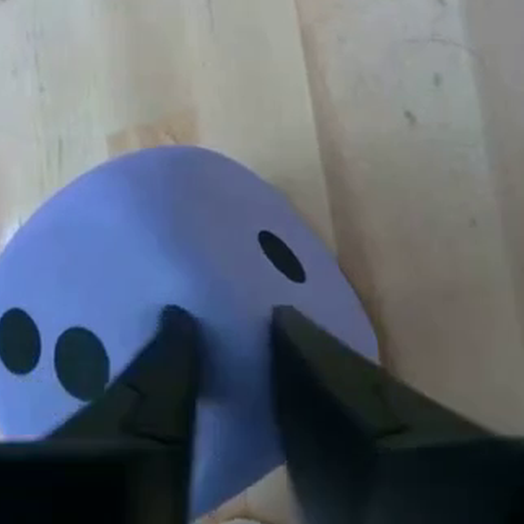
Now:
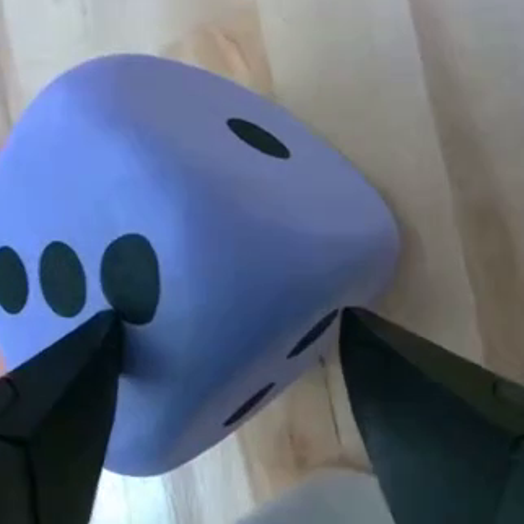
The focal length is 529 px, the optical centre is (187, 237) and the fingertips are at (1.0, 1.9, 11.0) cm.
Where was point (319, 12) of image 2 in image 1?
[246, 128]
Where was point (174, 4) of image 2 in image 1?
[124, 99]
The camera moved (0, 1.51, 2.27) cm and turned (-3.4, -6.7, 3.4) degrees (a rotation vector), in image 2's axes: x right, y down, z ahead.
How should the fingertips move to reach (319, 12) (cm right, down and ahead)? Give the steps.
Match in image 1: (246, 128)
Lens distortion: small
With the camera's turn undone = (246, 128) rotated by (3.4, 6.7, -3.4) degrees = (303, 87)
Disparity in y = 87 - 12 = 75 px
Pixels from centre = 87 - 237 = -150 px
Depth = (focal length · move down - pixels from centre · move ahead) / disparity = (529 · 1.51 - (-150) · 2.27) / 75 = (798.79 - (-340.5)) / 75 = 1139.29 / 75 = 15.2 cm
Right of the camera = (x - centre x) · depth / focal length = (319 - 187) · 15.2 / 529 = 3.8 cm
Down from the camera = (y - centre y) · depth / focal length = (12 - 237) · 15.2 / 529 = -6.5 cm
Offset = (right, down, depth) - fingertips = (3.8, -6.5, 15.2) - (1.0, 1.9, 11.0) = (2.8, -8.4, 4.2) cm
Would the fingertips close on that exact spot? no
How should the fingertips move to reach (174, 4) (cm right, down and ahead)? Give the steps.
Match in image 1: (124, 99)
Lens distortion: small
With the camera's turn undone = (124, 99) rotated by (3.4, 6.7, -3.4) degrees = (177, 68)
Disparity in y = 68 - 4 = 64 px
Pixels from centre = 68 - 237 = -169 px
Depth = (focal length · move down - pixels from centre · move ahead) / disparity = (529 · 1.51 - (-169) · 2.27) / 64 = (798.79 - (-383.63)) / 64 = 1182.42 / 64 = 18.5 cm
Right of the camera = (x - centre x) · depth / focal length = (174 - 187) · 18.5 / 529 = -0.5 cm
Down from the camera = (y - centre y) · depth / focal length = (4 - 237) · 18.5 / 529 = -8.1 cm
Offset = (right, down, depth) - fingertips = (-0.5, -8.1, 18.5) - (1.0, 1.9, 11.0) = (-1.5, -10.0, 7.5) cm
Would the fingertips close on that exact spot? no
